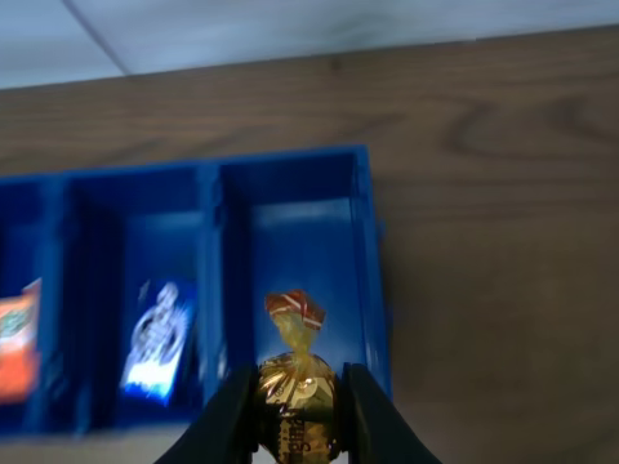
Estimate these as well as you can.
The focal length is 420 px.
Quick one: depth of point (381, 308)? Around 25.0 cm.
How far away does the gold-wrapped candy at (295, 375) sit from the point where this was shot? 8.3 cm.
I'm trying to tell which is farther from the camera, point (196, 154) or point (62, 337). Farther: point (196, 154)
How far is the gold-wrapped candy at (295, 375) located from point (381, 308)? roughly 17.4 cm
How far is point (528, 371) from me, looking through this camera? Close to 31.0 cm.
